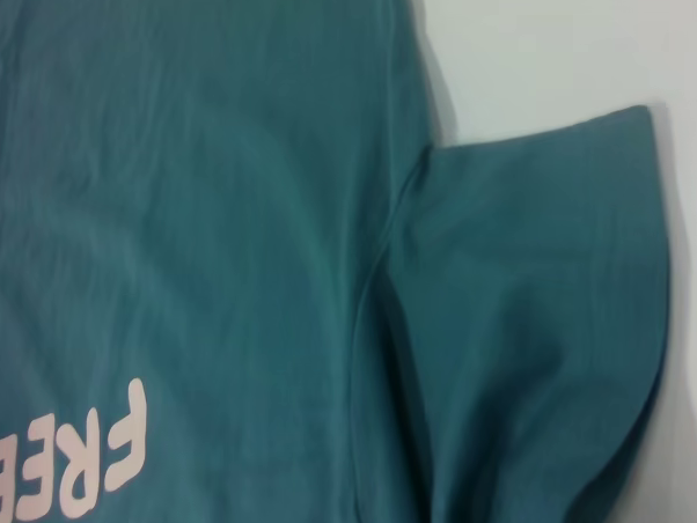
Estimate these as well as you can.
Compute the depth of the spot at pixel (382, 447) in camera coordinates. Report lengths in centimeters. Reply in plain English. In this image, the depth of the spot at pixel (382, 447) is roughly 23.8 cm.
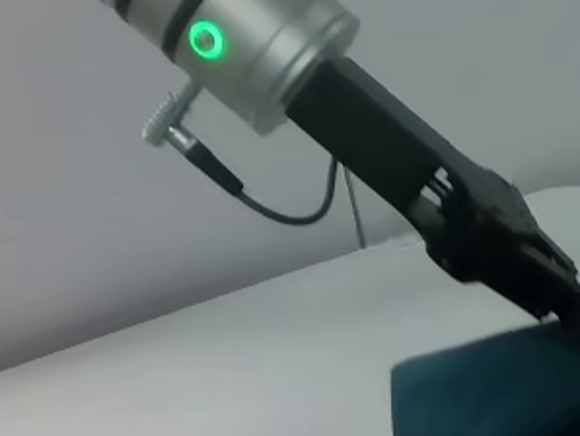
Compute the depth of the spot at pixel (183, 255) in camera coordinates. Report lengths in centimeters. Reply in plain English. In this image, the depth of the spot at pixel (183, 255) is roughly 93.8 cm.
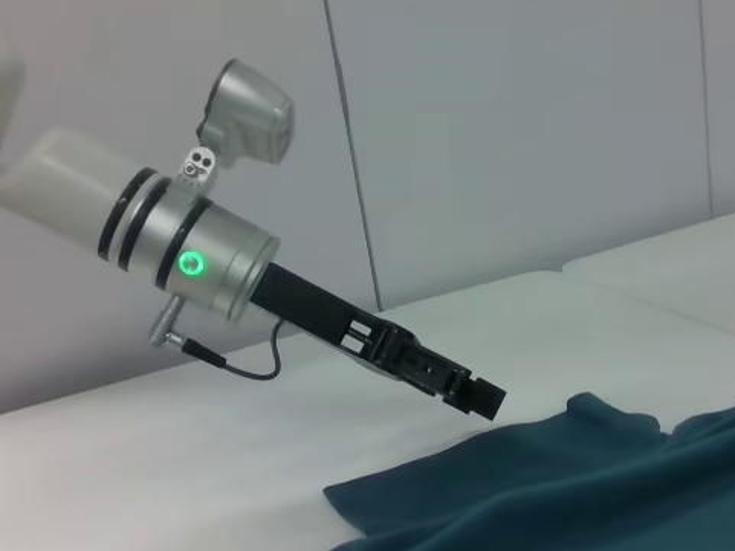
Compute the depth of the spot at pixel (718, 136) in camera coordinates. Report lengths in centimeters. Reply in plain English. In this image, the depth of the spot at pixel (718, 136) is roughly 101.3 cm.
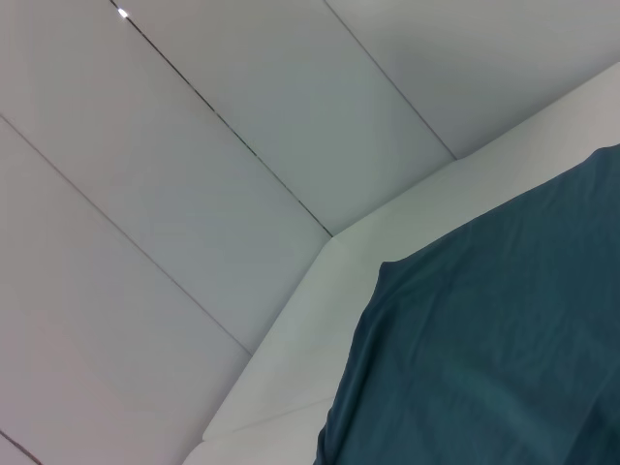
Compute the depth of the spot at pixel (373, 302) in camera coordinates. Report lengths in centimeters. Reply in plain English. In this image, the depth of the spot at pixel (373, 302) is roughly 89.5 cm.
